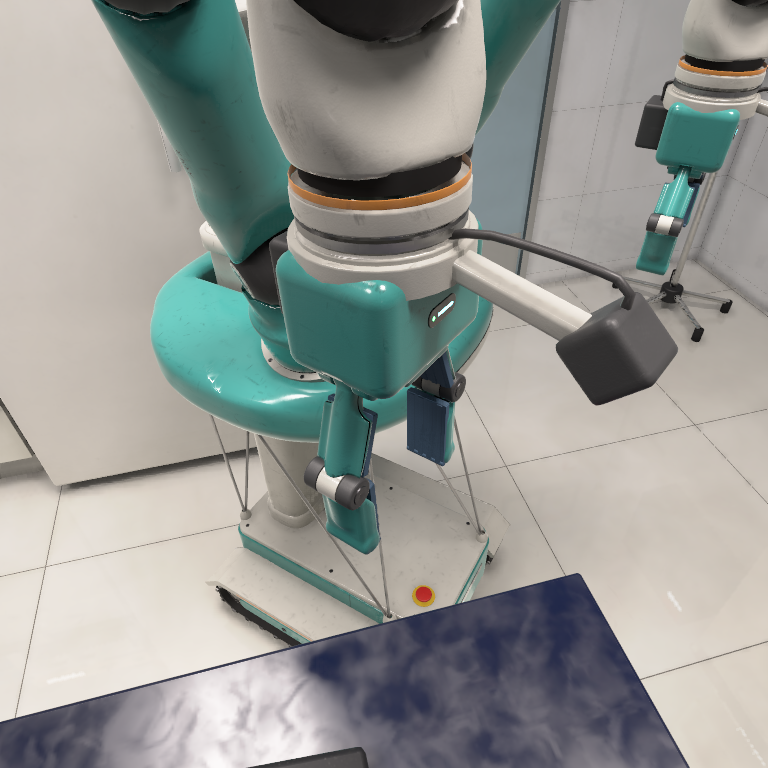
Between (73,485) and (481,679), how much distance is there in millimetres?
1600

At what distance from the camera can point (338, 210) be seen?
18.0 centimetres

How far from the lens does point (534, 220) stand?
2276 millimetres

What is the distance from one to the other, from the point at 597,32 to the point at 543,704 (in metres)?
2.073

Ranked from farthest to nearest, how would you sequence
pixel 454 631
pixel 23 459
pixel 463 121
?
pixel 23 459, pixel 454 631, pixel 463 121

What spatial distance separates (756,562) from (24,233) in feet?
6.174

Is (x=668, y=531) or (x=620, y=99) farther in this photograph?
(x=620, y=99)

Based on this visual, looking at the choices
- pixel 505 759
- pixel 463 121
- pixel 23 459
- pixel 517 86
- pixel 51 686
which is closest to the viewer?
pixel 463 121

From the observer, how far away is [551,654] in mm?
492

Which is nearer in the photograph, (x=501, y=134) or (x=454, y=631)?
(x=454, y=631)

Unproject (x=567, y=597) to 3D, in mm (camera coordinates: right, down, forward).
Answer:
(166, 194, 530)

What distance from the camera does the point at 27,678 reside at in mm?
1313

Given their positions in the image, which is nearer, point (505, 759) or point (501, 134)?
point (505, 759)

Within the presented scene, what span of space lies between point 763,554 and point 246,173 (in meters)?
1.616

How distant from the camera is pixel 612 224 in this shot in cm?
239.7

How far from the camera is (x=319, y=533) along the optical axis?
4.358ft

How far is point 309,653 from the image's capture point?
49.7 centimetres

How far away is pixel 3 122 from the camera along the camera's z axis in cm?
107.4

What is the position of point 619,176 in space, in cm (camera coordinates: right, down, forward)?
(91.1, -80.2, 225.9)

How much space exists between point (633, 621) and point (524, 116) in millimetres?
1614

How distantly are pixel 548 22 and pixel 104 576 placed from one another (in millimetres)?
2071

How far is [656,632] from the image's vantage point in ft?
4.469

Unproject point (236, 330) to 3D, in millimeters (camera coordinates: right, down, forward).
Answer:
(-211, -76, 835)
